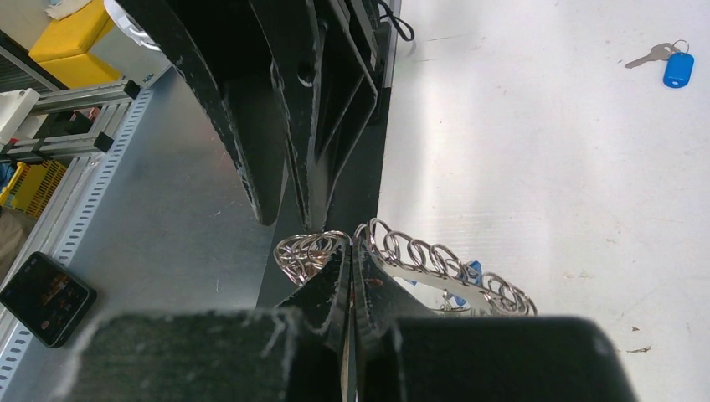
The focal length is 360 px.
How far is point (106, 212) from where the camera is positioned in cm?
55.8

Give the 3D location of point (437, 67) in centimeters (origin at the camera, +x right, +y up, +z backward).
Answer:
(11.2, 18.8, -49.4)

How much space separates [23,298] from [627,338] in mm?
729

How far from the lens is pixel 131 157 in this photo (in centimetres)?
60.5

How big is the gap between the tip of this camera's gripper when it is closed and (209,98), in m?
0.09

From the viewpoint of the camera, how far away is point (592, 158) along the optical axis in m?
0.37

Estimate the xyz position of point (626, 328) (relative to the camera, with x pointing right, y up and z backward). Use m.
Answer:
(0.225, -0.103, -0.297)

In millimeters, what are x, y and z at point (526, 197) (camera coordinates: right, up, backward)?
(177, 7, -373)

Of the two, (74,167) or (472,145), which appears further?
(74,167)

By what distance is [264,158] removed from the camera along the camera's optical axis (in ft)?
0.58

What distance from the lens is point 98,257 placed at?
0.52 meters

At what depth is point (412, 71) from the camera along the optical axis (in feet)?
1.65

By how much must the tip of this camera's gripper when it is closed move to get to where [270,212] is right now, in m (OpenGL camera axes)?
(-0.044, 0.014, -0.041)

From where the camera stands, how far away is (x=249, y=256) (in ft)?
1.44

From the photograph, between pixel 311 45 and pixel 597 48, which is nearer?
pixel 311 45

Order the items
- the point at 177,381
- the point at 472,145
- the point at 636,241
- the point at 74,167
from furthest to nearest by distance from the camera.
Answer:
the point at 74,167 > the point at 472,145 > the point at 636,241 > the point at 177,381

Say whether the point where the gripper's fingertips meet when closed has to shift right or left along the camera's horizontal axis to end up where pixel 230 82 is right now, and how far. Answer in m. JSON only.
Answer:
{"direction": "left", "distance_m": 0.052}

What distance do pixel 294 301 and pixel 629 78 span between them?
1.587ft

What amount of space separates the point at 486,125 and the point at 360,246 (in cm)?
35.1

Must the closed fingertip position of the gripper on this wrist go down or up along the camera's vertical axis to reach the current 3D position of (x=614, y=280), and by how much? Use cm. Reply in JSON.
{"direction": "down", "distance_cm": 5.0}

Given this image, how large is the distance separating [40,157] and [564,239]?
87.1 centimetres

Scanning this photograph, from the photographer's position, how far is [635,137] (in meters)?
0.37

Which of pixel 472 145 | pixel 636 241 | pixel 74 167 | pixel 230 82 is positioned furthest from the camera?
pixel 74 167

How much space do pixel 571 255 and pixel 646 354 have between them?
0.09 metres

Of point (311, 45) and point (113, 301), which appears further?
point (113, 301)

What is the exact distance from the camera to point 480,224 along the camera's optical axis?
373mm
